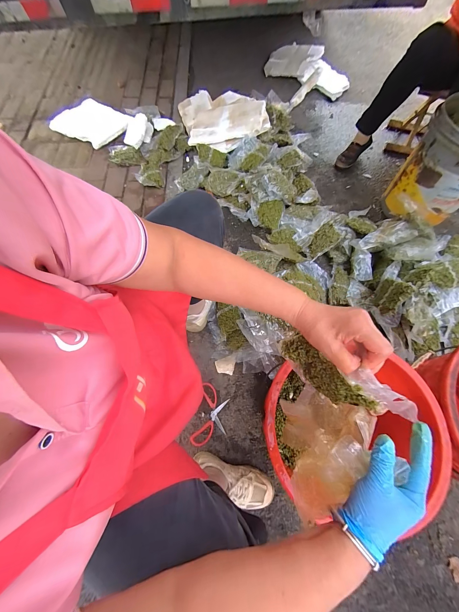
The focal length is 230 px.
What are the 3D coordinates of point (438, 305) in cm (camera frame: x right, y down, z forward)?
(68.0, -0.3, 76.3)

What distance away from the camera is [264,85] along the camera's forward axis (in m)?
1.476

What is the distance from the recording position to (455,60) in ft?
2.824

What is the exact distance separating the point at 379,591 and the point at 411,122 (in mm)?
1932

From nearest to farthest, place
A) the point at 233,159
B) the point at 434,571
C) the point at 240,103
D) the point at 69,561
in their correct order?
the point at 69,561
the point at 434,571
the point at 233,159
the point at 240,103

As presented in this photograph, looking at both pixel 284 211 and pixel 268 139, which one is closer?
pixel 284 211

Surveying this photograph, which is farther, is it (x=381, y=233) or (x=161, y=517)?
(x=381, y=233)

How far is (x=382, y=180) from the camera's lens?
114.0cm

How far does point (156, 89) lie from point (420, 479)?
1.927 metres

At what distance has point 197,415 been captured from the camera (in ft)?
2.502

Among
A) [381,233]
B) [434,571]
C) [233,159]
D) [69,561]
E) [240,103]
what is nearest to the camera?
[69,561]

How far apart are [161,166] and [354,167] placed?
96.2cm

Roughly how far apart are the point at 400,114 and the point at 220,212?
1661 mm

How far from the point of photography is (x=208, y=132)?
3.747ft

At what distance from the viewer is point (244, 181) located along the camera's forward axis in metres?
0.986

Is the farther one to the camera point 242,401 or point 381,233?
point 381,233

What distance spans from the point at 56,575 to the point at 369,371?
33.6cm

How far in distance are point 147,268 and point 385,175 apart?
1.367 m

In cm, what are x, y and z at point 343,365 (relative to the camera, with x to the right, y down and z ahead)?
(13.4, 6.9, 27.5)

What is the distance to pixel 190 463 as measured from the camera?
409 millimetres

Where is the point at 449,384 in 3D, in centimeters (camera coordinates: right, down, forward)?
(45.8, 16.2, 48.8)

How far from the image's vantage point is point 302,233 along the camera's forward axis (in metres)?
0.928

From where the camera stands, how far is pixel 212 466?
2.119ft
